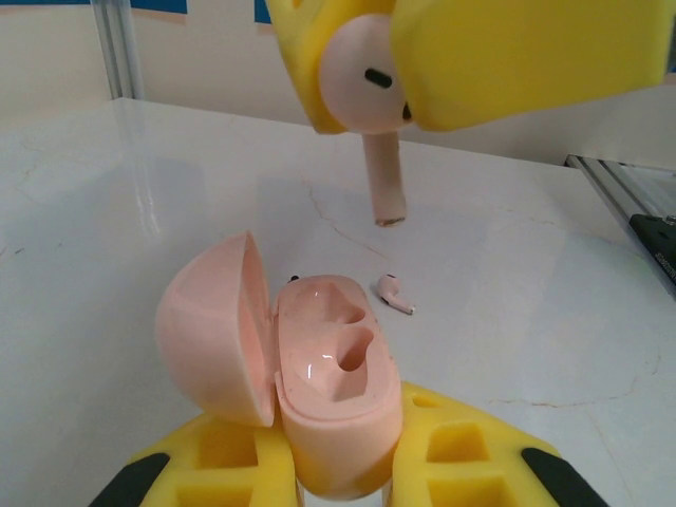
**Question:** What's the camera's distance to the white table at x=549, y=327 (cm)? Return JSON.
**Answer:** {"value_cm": 27.7}

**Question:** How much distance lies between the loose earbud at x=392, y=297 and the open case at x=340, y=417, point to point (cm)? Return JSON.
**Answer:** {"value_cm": 22.0}

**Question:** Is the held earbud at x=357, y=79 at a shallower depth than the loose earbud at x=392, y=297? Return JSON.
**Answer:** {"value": true}

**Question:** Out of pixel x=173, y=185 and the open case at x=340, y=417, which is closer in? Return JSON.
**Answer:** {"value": "open case at x=340, y=417"}

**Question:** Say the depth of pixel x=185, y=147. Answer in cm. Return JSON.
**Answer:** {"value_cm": 50.6}

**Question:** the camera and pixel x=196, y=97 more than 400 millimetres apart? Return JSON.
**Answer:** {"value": true}

